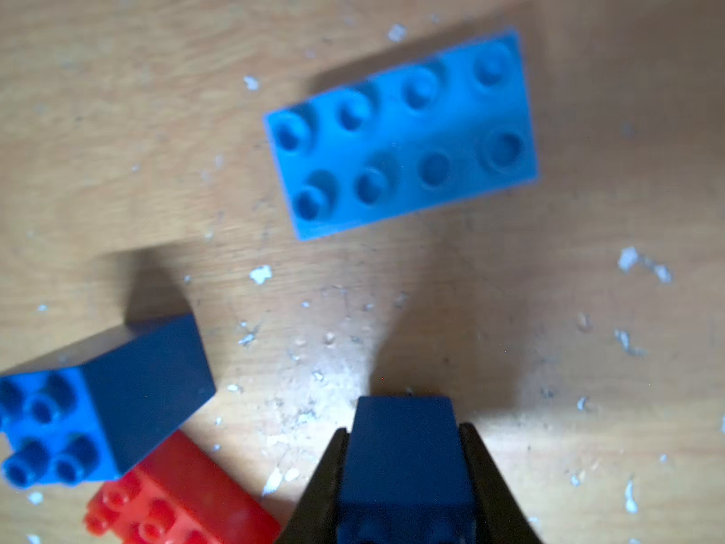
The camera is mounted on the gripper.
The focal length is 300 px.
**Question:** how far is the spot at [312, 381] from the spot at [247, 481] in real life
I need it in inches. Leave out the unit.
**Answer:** 2.2

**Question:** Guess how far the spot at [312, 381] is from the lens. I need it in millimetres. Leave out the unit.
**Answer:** 113

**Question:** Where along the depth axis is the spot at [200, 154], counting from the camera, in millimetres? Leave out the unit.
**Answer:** 106

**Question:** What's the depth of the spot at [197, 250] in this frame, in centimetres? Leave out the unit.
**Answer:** 11.4

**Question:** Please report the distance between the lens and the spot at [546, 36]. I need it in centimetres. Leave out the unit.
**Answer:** 7.7

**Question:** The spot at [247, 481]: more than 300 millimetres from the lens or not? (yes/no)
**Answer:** no

